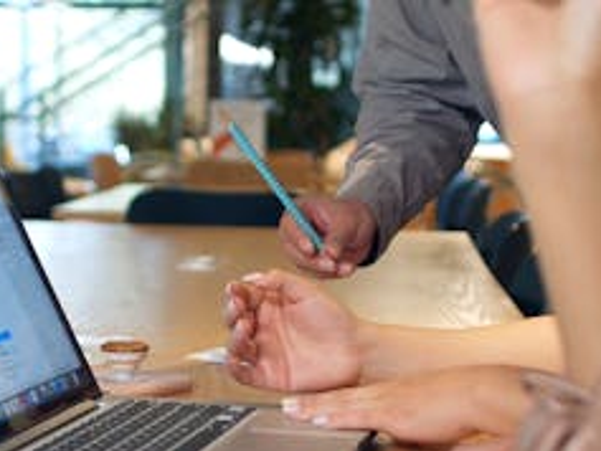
1. Please report the distance between the lens and the laptop near (36,361). Round it.
1.6 m
2. i need the depth for the laptop keyboard near (133,439)
Round it.
1.5 m
3. What's the camera's distance to the pen held in hand near (275,186)? Round it.
1.8 m
4. How far off is the spot at pixel (13,335) from whoever took this picture? Round it.
1.6 m
5. Depth of the spot at pixel (574,158) from the viewer? Round it.
1.2 m
